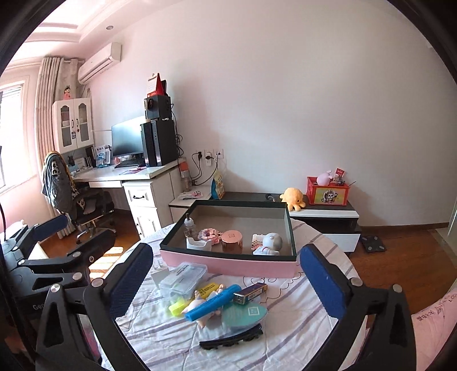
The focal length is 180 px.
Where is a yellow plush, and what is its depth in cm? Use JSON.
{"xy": [294, 196], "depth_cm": 118.2}
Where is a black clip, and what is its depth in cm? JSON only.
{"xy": [231, 338], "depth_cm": 19.0}
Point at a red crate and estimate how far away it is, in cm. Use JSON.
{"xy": [328, 193], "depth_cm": 117.6}
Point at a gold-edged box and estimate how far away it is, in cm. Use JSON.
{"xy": [250, 292], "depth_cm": 24.6}
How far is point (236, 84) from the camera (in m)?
1.250
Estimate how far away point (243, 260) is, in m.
0.310
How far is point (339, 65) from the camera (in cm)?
93.9
